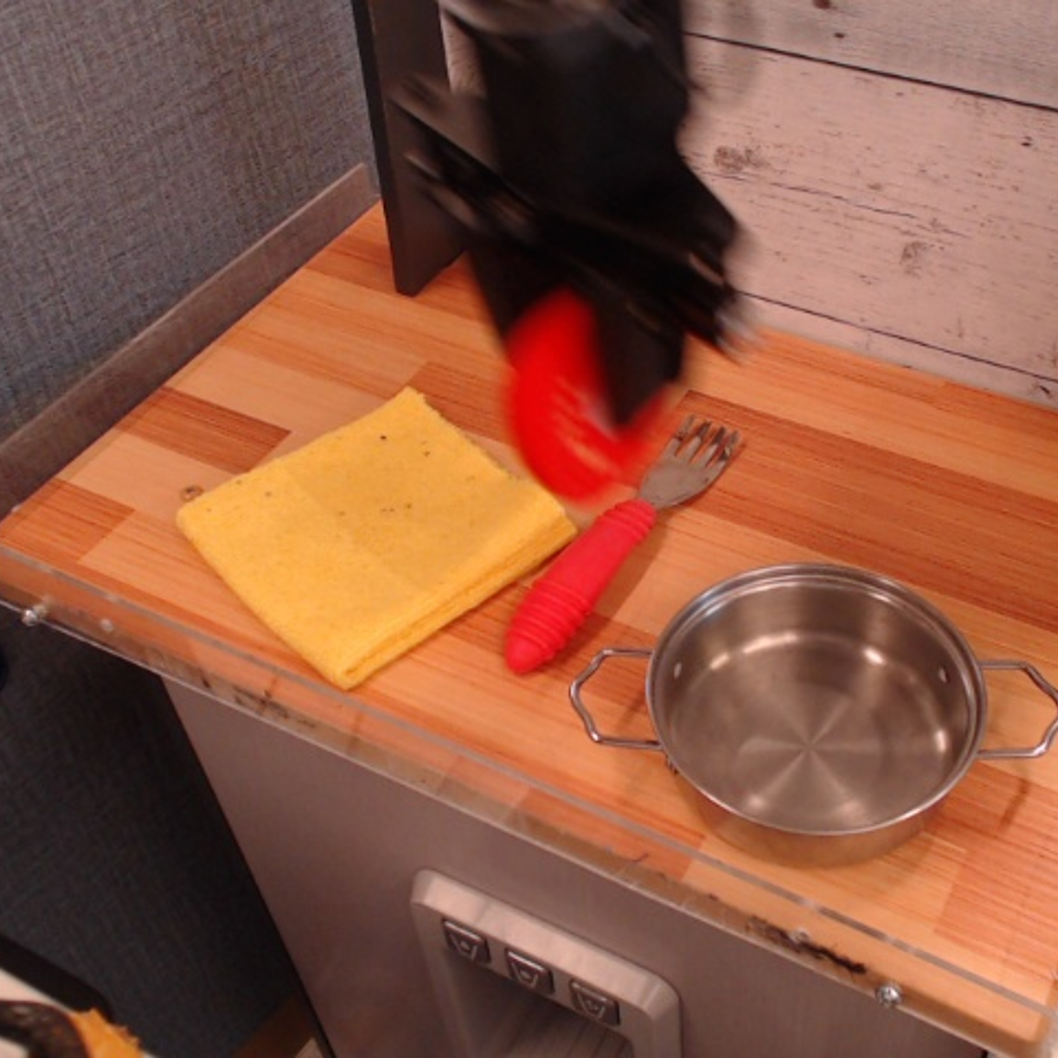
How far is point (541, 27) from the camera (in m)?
0.273
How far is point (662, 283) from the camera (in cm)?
31.4
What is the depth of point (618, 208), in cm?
30.4
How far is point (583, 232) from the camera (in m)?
0.329
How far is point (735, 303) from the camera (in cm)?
31.1
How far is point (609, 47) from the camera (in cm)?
29.2
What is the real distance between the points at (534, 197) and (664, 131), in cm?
3.6
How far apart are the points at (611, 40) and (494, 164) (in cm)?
4.5
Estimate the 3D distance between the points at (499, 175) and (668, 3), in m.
0.057
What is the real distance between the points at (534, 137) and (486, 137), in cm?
3.1
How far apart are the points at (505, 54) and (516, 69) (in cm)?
0.4
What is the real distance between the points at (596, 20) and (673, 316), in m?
0.070
